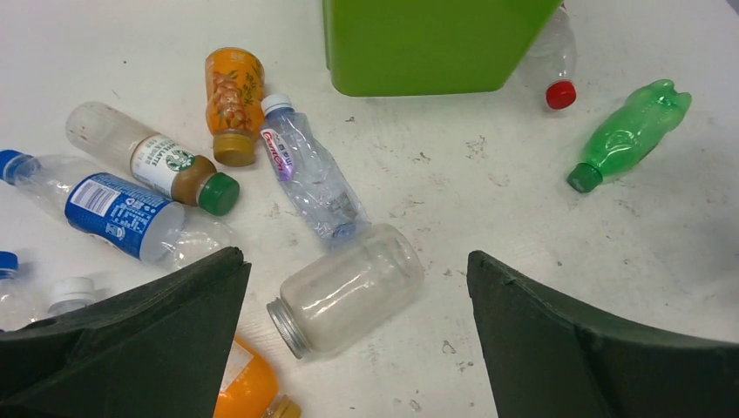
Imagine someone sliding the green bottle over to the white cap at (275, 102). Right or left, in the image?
left
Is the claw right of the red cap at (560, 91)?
no
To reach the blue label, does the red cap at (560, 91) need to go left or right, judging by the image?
left
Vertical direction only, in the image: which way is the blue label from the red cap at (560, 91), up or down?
down
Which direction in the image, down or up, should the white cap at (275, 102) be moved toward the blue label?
down
